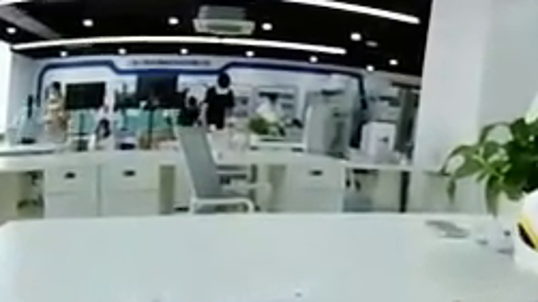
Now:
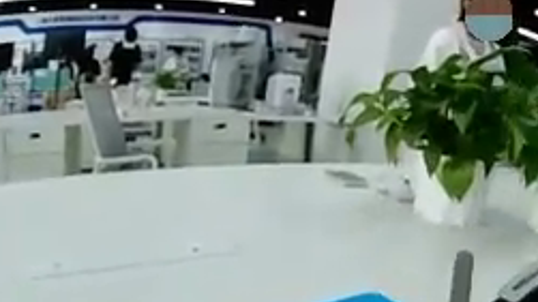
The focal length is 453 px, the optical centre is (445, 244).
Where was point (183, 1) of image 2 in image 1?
[274, 48]
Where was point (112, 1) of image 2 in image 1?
[203, 46]
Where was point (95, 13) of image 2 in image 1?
[186, 58]
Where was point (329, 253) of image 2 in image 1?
out of view
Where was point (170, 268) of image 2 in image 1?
out of view
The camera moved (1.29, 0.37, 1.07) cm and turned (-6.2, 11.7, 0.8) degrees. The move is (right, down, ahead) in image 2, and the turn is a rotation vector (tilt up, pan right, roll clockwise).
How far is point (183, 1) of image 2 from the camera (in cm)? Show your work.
In image 1: (274, 48)
Lens distortion: too large to triangulate
Depth ≈ 390.8 cm
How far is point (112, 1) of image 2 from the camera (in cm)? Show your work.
In image 1: (203, 46)
Lens distortion: too large to triangulate
Depth ≈ 347.5 cm
